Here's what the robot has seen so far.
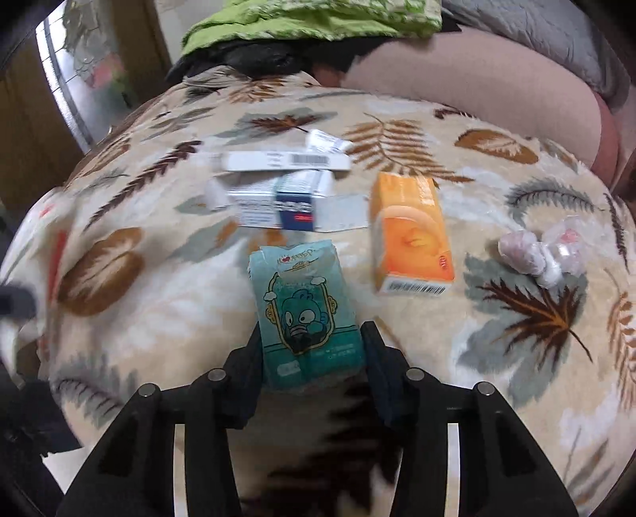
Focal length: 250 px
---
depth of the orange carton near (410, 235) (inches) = 5.8
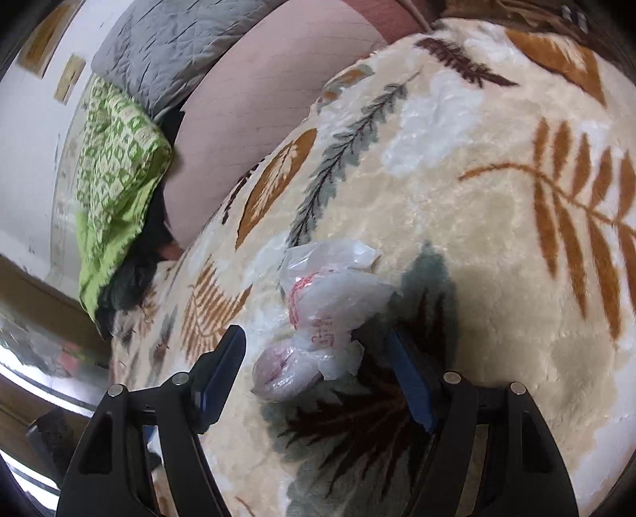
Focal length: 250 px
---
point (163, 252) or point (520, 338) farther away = point (163, 252)
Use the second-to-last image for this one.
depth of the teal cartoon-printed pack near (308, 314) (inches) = 4.1
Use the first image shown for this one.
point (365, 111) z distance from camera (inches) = 12.2
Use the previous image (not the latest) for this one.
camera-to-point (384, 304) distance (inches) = 5.7
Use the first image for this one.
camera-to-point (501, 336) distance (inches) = 4.8
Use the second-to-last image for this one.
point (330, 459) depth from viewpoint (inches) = 3.7
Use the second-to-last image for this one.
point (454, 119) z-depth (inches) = 11.6
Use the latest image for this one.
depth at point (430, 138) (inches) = 5.4
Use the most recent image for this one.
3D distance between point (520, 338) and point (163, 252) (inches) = 25.6
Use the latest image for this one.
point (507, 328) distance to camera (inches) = 2.9
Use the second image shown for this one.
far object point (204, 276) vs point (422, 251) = point (204, 276)
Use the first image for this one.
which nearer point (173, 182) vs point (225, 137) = point (173, 182)
